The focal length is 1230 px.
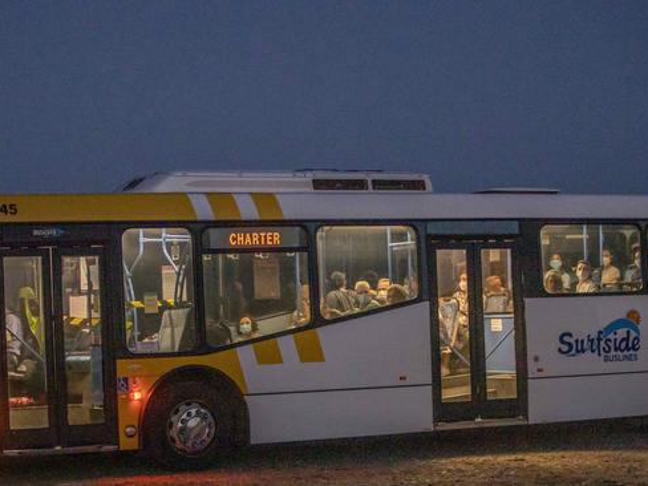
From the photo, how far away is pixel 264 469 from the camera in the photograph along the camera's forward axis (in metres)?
13.2

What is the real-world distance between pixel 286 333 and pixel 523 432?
4589 millimetres

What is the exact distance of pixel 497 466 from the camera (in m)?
13.0

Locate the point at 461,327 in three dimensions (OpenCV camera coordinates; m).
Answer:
(1.60, 0.98, 14.36)

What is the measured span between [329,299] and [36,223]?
333cm

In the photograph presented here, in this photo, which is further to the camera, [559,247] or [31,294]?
[559,247]

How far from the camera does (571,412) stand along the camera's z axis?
14.8 metres

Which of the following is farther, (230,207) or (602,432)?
(602,432)

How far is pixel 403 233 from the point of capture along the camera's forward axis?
1424 centimetres

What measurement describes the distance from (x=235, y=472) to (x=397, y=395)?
2.12 metres

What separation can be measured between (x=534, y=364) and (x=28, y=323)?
5.97 meters

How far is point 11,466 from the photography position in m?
13.6

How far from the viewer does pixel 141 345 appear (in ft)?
41.9

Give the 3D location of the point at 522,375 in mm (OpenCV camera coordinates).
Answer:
(2344, 1560, 14604)

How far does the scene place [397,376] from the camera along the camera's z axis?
13979 millimetres

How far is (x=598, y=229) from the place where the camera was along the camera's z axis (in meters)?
15.4

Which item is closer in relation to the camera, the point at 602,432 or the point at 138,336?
the point at 138,336

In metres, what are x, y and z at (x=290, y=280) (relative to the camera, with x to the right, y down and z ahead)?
(-0.37, 0.41, 13.50)

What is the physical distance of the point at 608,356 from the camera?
15171 mm

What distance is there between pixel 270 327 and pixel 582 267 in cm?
424

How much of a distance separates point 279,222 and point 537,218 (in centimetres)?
338
